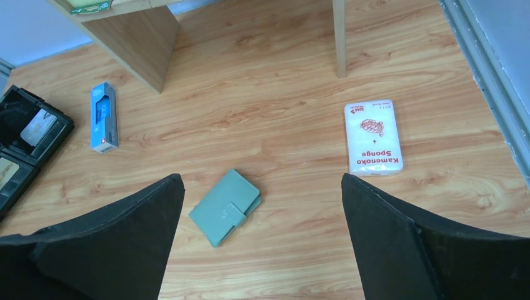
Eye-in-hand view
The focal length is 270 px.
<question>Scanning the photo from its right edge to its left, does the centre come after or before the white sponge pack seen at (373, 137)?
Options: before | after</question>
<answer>after</answer>
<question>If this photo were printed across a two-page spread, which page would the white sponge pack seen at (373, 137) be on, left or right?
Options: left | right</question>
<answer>right</answer>
